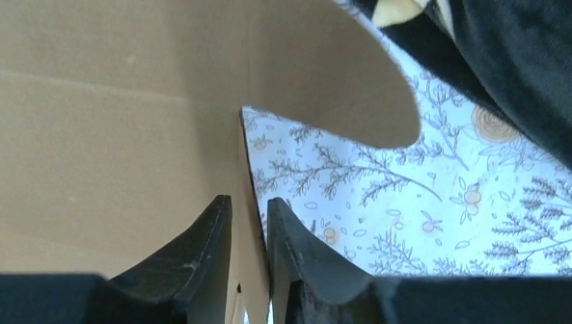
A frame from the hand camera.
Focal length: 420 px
Question: am i right that the plain brown corrugated-cardboard paper box located at [31, 110] is further from camera than the spot at [518, 106]
(yes/no)
Answer: No

Question: Say the depth of the spot at [178, 156].
Answer: 17.6cm

Question: Which is nearer to us in this shot, the spot at [495, 21] or the spot at [111, 292]?
Answer: The spot at [111, 292]

Question: From the camera's viewpoint, is the spot at [392, 302] closer in than the spot at [319, 48]? (yes/no)
Answer: Yes

